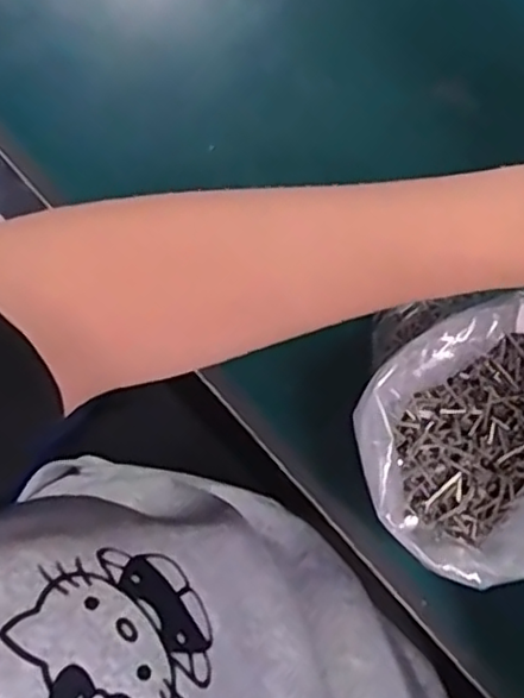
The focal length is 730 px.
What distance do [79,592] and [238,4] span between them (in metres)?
0.292

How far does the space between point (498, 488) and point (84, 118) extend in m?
0.275

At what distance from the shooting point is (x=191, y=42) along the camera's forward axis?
38.2 cm

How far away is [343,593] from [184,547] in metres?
0.108

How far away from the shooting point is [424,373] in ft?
0.974

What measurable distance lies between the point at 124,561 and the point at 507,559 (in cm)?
14.7

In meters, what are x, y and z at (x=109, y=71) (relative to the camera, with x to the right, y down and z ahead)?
(-0.079, -0.147, 0.388)

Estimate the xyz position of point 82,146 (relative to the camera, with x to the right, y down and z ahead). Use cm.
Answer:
(-9.1, -10.6, 38.6)

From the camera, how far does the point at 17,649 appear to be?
0.232 meters

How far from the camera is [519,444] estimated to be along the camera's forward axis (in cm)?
30.1

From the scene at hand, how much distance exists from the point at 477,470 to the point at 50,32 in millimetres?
309

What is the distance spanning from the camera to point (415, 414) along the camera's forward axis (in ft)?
1.007

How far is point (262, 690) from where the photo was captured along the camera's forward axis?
0.982ft

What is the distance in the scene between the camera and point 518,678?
1.102 feet

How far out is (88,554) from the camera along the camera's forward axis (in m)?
0.271

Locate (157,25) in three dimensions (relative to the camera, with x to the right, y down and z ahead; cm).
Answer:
(-5.5, -17.2, 38.4)

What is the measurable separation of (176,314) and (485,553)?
0.512ft

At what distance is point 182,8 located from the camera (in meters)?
0.381
